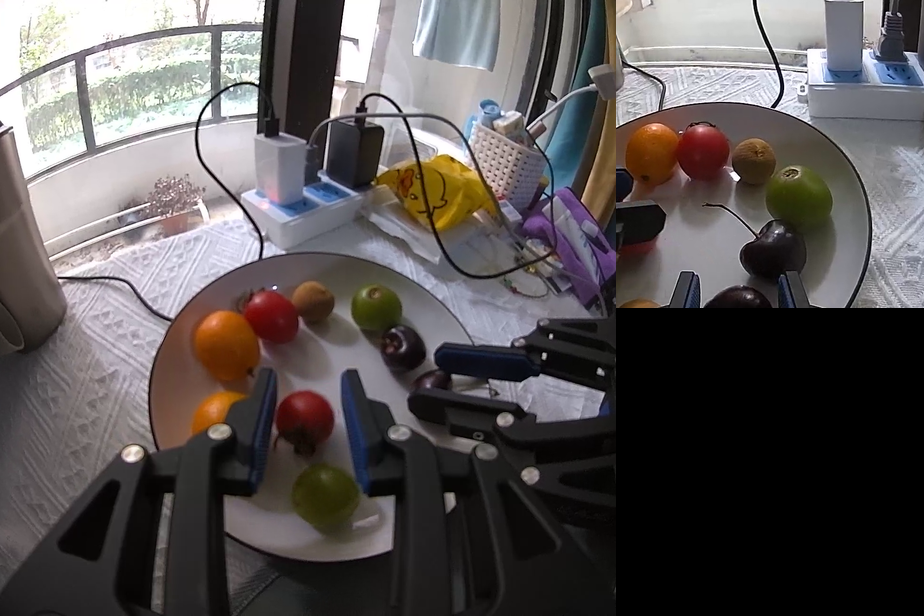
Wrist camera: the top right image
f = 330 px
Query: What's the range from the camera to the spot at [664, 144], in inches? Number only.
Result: 7.2
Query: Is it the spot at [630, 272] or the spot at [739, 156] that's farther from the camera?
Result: spot at [739, 156]
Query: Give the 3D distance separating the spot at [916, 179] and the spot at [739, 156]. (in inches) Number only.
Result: 4.2
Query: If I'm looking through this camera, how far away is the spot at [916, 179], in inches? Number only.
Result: 7.5
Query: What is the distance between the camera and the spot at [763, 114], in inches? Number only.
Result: 7.9
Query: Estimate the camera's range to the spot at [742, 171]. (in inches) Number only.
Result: 7.2
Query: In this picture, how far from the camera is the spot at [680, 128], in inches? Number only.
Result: 8.2
